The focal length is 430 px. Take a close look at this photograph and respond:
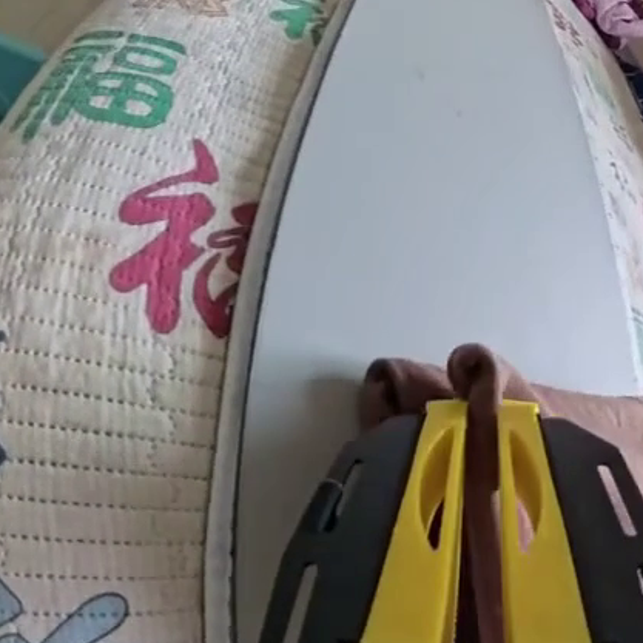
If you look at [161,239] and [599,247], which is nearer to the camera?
[161,239]

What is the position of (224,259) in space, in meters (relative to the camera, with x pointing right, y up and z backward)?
(-0.051, 0.032, -0.230)

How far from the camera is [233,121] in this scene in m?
0.267

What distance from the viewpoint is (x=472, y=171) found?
0.357 m

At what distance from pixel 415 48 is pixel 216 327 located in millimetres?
344

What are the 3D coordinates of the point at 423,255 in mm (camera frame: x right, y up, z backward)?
(66, 45, -284)

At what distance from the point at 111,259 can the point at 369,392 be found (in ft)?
0.456

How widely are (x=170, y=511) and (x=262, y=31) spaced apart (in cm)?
33.0

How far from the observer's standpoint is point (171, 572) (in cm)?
16.0

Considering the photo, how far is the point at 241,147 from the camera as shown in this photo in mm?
262

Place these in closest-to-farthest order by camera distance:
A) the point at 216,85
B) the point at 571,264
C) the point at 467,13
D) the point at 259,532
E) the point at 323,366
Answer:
the point at 259,532 → the point at 323,366 → the point at 216,85 → the point at 571,264 → the point at 467,13

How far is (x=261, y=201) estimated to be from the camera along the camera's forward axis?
242mm

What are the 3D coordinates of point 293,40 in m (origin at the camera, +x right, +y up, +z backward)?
(-0.039, 0.224, -0.324)

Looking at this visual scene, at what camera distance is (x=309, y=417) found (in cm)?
20.2

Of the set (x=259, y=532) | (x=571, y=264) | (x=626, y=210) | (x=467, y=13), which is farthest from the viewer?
(x=626, y=210)

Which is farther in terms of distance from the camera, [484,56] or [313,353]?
[484,56]

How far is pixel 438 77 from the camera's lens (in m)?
0.388

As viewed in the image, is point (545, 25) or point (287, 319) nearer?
point (287, 319)

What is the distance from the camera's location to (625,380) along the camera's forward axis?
401 millimetres

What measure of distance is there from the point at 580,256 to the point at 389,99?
281 mm

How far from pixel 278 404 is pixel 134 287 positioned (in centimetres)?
8.7

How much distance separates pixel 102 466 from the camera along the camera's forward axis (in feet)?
0.546

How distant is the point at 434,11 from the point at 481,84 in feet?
0.373
